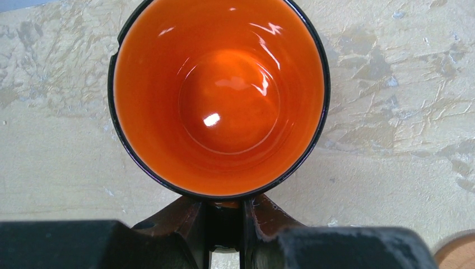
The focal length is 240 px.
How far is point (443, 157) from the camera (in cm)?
17.5
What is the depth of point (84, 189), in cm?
19.7
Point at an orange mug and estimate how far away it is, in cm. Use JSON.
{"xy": [218, 87], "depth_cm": 14.1}
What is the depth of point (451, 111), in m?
0.177
